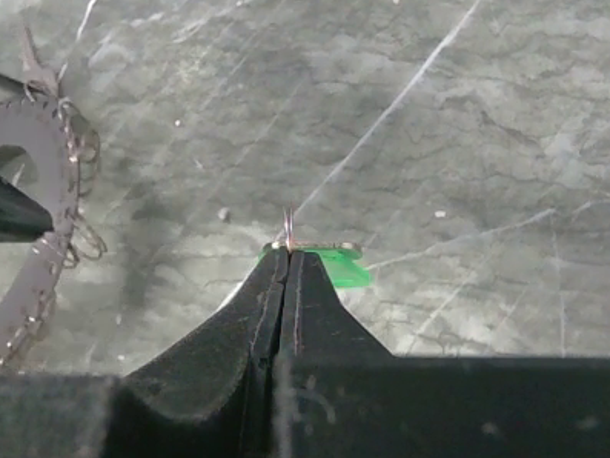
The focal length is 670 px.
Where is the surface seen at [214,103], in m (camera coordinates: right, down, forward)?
(-0.044, -0.061, 0.324)

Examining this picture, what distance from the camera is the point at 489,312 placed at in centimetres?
27.3

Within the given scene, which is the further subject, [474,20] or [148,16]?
[148,16]

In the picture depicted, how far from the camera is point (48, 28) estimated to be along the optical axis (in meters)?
0.359

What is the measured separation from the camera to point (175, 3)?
0.342m

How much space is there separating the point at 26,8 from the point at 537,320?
0.310 m

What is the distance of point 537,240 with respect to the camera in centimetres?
27.4

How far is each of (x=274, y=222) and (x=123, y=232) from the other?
0.247 ft

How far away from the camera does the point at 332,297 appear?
112mm

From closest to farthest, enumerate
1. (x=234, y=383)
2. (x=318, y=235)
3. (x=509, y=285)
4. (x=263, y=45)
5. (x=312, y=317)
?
(x=234, y=383) < (x=312, y=317) < (x=509, y=285) < (x=318, y=235) < (x=263, y=45)

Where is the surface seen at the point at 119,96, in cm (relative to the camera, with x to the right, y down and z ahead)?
(-9.5, -6.8, 33.8)

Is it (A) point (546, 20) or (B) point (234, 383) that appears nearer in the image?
(B) point (234, 383)

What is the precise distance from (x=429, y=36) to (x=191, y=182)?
13.1 cm

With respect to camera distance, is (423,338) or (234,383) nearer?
(234,383)

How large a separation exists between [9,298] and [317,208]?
0.151 m

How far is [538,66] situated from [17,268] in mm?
265

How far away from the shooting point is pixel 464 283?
0.912 feet

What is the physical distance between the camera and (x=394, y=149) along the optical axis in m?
0.297

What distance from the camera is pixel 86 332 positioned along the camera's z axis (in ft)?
1.037

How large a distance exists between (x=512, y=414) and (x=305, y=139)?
281 millimetres

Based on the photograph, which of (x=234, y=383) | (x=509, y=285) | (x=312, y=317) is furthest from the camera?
(x=509, y=285)

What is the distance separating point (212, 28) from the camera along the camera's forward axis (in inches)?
13.12

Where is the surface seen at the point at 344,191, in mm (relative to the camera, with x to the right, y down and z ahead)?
(18, -17, 299)
